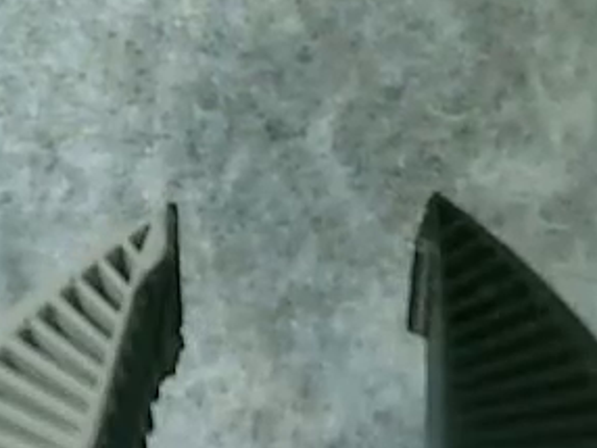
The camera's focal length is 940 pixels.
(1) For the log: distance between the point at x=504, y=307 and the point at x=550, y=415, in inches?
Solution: 0.7 in
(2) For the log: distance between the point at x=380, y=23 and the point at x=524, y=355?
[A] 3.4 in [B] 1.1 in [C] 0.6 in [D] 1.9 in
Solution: [D]
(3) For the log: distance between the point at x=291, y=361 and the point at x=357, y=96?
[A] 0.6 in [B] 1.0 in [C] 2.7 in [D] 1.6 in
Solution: [D]
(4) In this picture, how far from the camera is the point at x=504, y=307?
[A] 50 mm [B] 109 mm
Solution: [B]
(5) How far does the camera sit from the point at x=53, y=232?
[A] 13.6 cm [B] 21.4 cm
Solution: [A]
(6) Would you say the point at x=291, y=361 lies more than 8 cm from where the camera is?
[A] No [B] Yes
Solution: [B]
